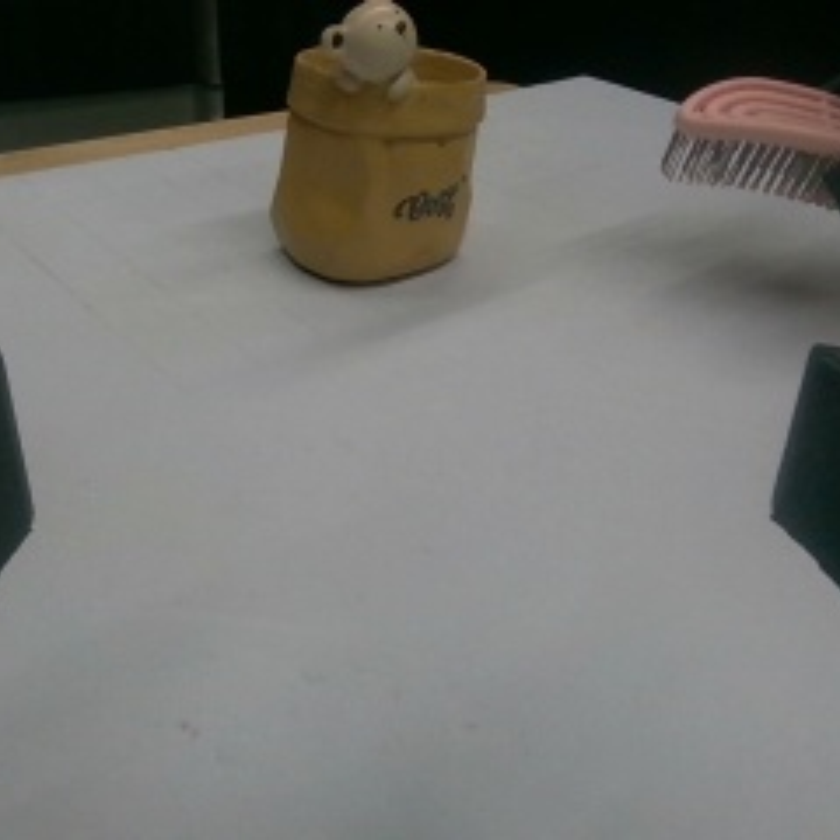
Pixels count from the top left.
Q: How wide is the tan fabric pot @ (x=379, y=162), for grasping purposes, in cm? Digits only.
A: 7.4
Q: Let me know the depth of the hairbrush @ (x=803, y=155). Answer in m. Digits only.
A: 0.294
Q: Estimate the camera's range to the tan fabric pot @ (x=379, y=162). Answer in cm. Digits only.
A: 28.1
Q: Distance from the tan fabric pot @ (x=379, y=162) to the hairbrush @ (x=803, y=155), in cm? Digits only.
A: 16.6
